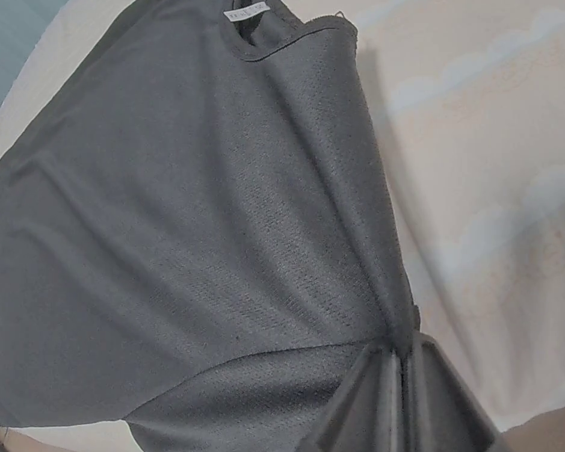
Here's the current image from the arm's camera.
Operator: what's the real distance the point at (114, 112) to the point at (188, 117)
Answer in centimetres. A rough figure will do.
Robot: 11 cm
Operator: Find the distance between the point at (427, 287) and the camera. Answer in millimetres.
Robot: 107 mm
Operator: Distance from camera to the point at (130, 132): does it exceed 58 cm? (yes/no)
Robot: no
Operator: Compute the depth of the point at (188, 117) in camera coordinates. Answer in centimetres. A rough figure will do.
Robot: 20 cm
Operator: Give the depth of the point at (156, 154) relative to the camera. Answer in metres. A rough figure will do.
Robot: 0.21 m
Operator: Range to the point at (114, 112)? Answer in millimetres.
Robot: 267 mm
